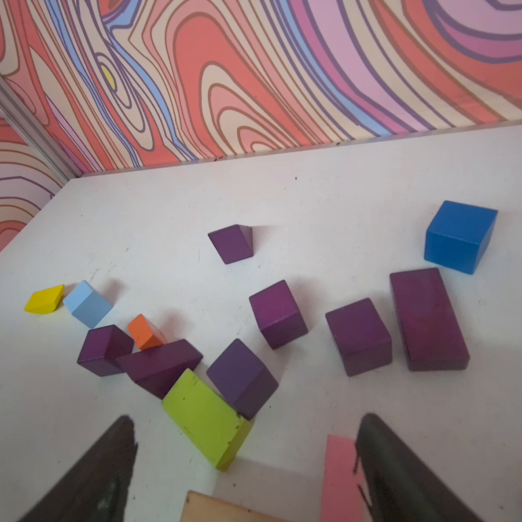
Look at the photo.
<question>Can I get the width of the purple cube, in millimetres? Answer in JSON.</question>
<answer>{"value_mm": 41}</answer>
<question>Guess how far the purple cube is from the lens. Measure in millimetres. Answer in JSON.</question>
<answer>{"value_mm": 185}</answer>
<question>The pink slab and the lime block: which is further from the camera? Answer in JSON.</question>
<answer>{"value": "lime block"}</answer>
